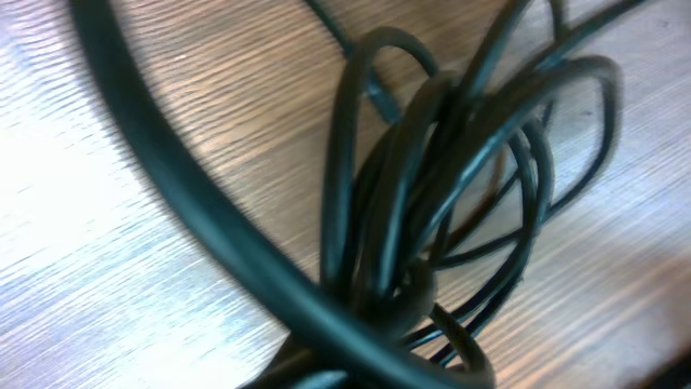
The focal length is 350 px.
Comparing the surface at x=501, y=110 and the surface at x=278, y=157, the more distant object is the surface at x=278, y=157.
Comparing the surface at x=450, y=122 and the surface at x=311, y=19, the more distant object is the surface at x=311, y=19.
Comparing the surface at x=42, y=103 and the surface at x=635, y=32, the more distant object is the surface at x=635, y=32.
